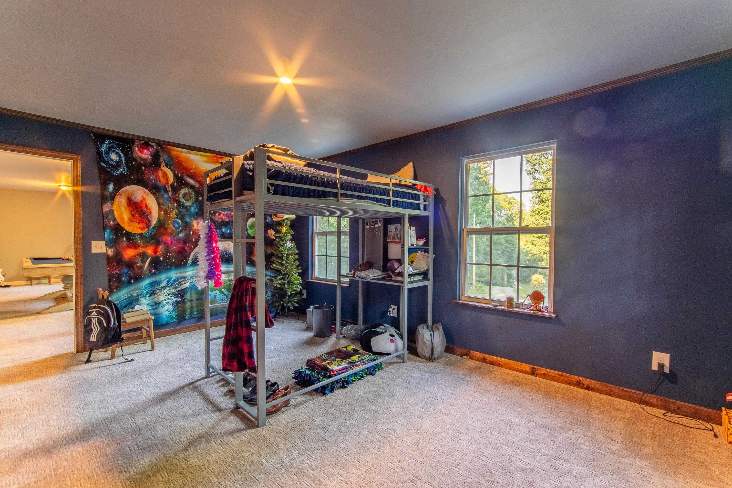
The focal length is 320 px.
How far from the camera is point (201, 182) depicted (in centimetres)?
448

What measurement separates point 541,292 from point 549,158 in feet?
4.13

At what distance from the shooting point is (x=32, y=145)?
330cm

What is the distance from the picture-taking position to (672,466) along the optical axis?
1.82 metres

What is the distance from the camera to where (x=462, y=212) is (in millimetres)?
3516

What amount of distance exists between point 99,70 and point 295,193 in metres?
1.74

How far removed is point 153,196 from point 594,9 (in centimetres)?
467

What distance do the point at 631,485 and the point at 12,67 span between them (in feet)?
15.7

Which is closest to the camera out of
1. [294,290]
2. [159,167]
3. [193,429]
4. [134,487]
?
[134,487]

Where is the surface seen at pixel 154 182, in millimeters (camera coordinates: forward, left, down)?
(4094, 2717, -786)

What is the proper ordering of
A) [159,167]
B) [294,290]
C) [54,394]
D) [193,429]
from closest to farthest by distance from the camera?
[193,429], [54,394], [159,167], [294,290]

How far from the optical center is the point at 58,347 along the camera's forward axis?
3742mm

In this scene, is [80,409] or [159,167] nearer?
[80,409]

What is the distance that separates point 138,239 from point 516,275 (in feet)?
14.6

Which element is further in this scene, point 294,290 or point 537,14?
point 294,290

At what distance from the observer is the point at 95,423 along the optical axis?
2234 millimetres

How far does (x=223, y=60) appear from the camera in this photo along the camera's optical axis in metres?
2.25

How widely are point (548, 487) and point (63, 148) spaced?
17.0ft

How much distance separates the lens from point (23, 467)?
1.79 metres

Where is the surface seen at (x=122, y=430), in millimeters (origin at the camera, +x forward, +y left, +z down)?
(2152, 1644, 1257)

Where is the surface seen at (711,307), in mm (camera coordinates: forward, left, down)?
(2248, -2432, 445)

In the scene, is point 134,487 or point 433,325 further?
point 433,325

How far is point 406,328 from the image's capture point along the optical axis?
329 centimetres
